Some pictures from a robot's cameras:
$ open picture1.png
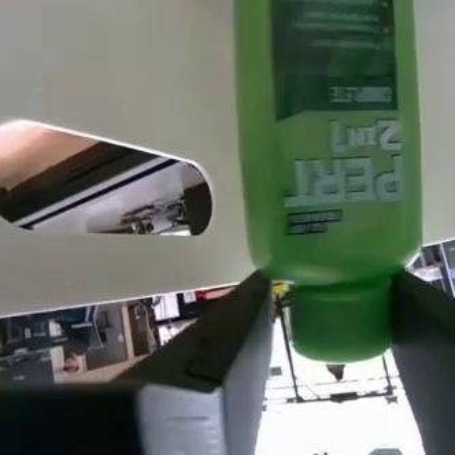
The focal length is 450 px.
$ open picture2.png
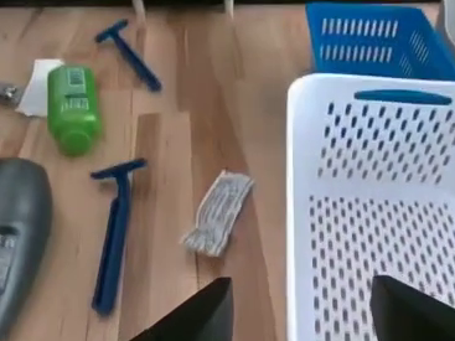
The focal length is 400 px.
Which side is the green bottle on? Left.
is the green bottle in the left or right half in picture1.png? Right.
